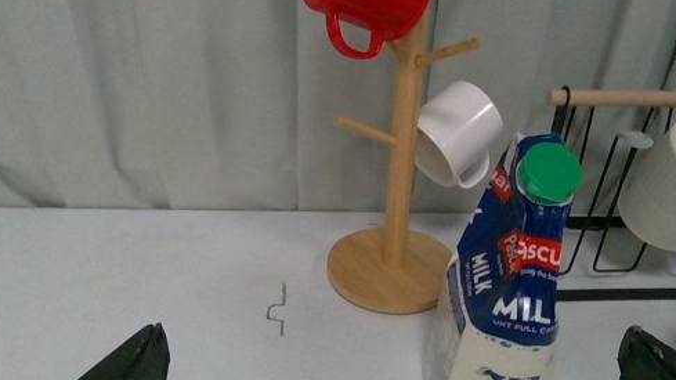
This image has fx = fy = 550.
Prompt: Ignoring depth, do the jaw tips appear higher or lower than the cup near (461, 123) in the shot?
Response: Lower

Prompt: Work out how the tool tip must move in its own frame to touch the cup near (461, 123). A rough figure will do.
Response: Right by 10 centimeters, down by 9 centimeters and forward by 35 centimeters

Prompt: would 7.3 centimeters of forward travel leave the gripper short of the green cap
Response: Yes

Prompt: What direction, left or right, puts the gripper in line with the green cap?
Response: Right

